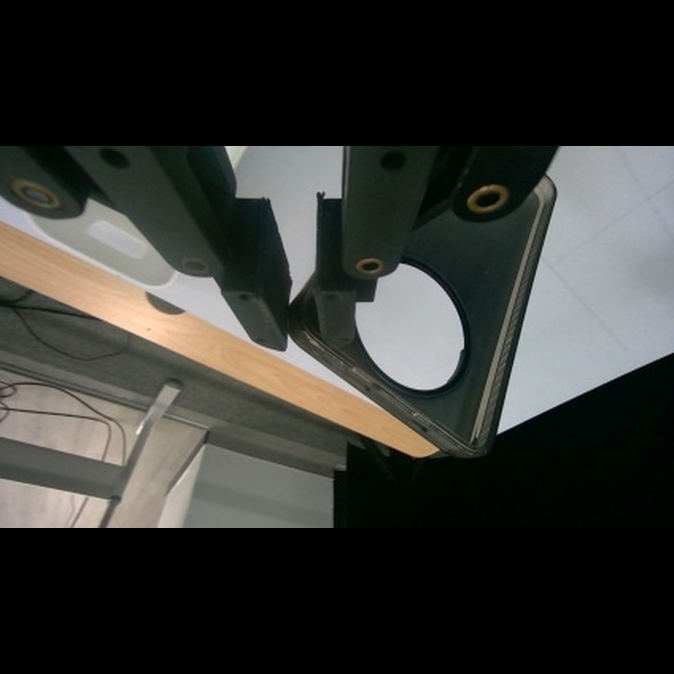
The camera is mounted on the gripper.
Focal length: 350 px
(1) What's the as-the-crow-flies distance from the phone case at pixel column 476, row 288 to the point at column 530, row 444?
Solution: 1282 mm.
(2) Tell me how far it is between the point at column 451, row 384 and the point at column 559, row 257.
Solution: 322 mm.
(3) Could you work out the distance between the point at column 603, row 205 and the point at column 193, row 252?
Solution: 388 mm.
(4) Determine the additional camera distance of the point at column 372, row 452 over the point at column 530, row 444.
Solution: 424 mm.
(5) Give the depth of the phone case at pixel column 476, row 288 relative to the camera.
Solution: 139 mm.
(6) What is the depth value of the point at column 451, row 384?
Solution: 115 mm.
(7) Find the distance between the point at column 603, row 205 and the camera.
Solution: 318 mm.
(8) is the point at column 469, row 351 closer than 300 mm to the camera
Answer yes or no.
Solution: Yes.
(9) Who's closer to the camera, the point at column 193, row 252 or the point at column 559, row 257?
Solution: The point at column 193, row 252.
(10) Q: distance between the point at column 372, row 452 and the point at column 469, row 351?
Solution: 1590 mm.
